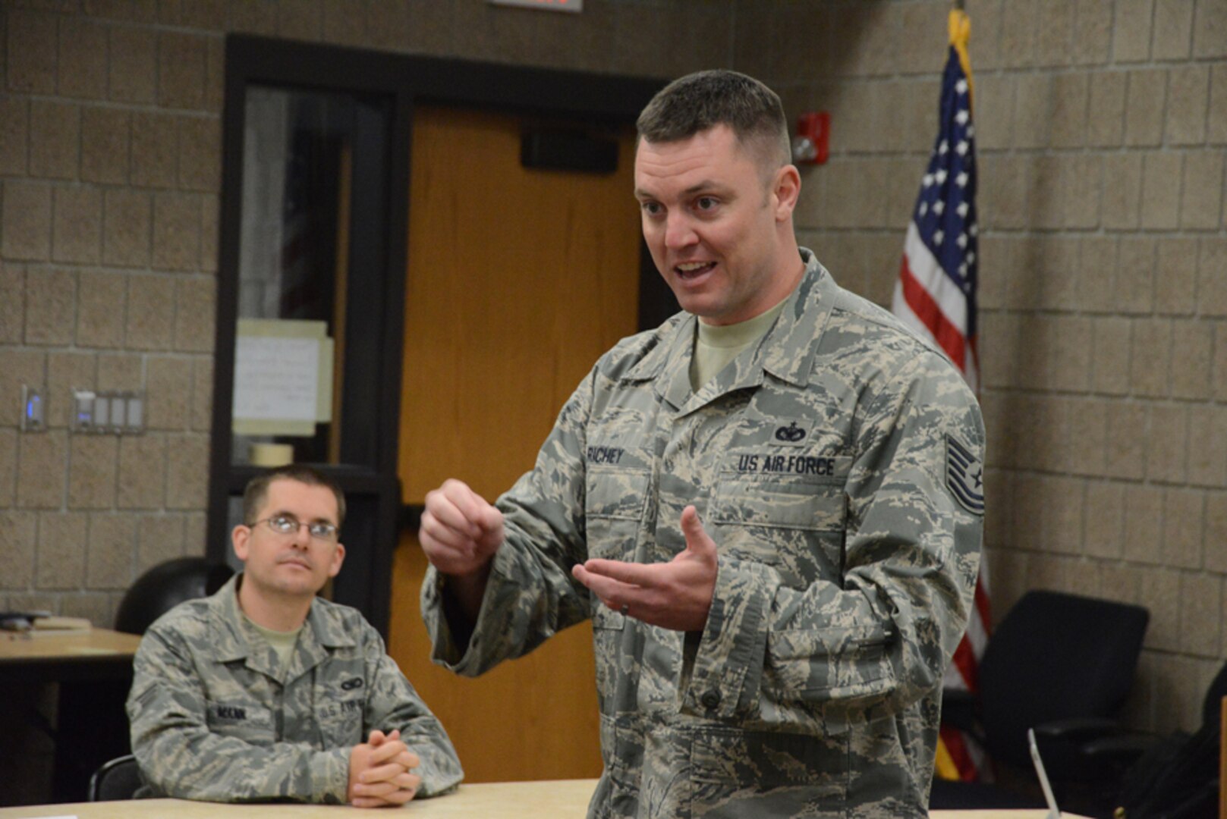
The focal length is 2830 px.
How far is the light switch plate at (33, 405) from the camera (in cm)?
795.8
